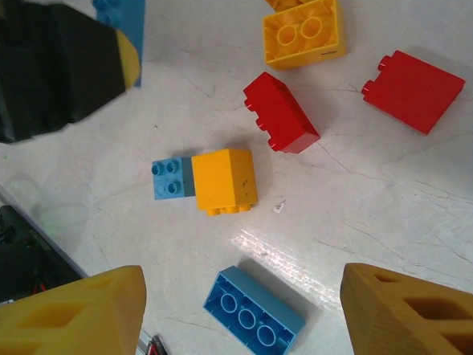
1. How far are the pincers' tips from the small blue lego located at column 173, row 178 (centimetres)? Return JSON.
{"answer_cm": 16.7}
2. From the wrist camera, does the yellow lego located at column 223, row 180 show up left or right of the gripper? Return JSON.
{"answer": "left"}
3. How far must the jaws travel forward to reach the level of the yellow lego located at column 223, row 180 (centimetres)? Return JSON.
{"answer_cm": 11.5}
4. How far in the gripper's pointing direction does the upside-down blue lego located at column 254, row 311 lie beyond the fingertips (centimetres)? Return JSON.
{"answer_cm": 7.5}
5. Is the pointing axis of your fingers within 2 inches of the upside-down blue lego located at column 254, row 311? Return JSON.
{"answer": false}
